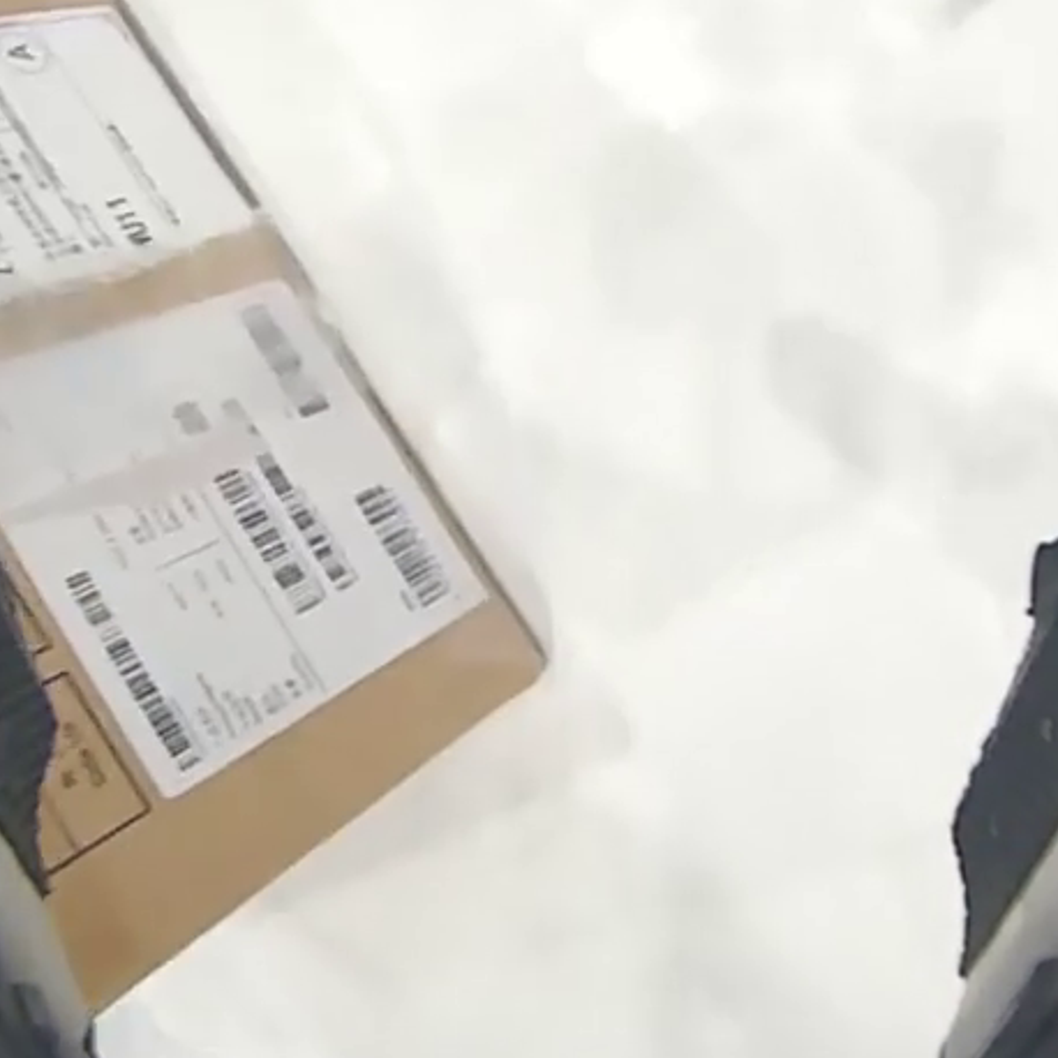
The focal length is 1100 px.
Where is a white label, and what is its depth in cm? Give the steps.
Position in the image: (211, 511)
Edge pixels: (104, 333), (326, 698)
Apparent span = √((326 - 104)² + (698 - 333)²) = 427 px
Physical span ≈ 9.8 cm
Depth = focal length · physical span / apparent span = 1100 · 9.8 / 427 = 25.2 cm
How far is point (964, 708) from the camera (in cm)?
21.1
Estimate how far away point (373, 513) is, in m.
0.270
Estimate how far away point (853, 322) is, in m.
0.196
